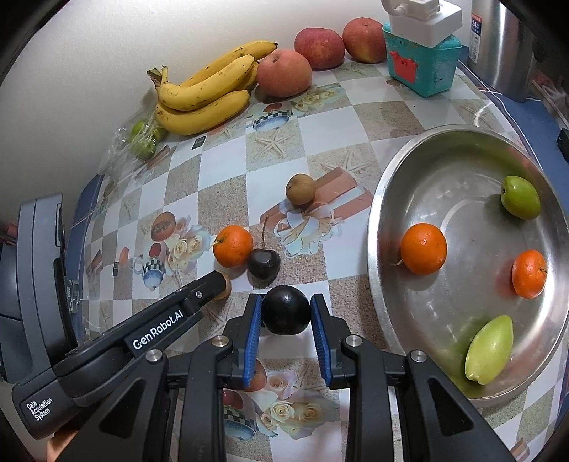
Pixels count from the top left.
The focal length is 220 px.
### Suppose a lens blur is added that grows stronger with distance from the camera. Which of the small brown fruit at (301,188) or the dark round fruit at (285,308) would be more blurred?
the small brown fruit

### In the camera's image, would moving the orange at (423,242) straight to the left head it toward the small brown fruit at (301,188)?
yes

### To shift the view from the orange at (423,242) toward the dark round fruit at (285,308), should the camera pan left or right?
left

